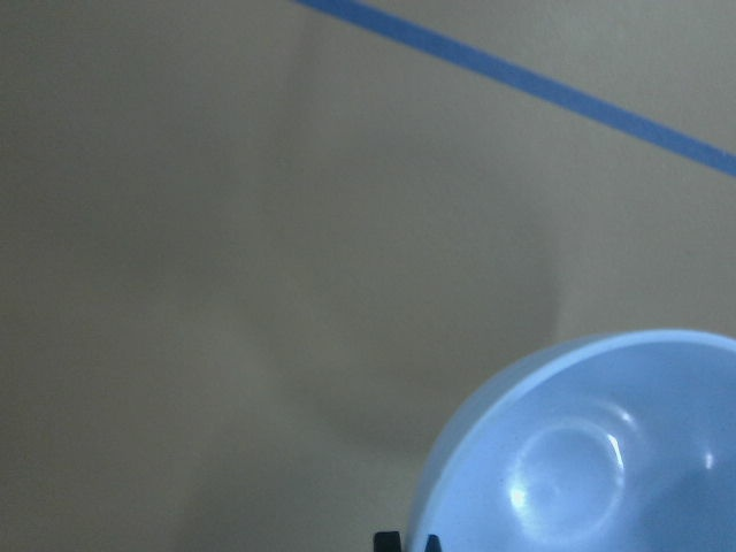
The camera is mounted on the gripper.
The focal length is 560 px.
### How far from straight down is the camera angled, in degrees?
8°

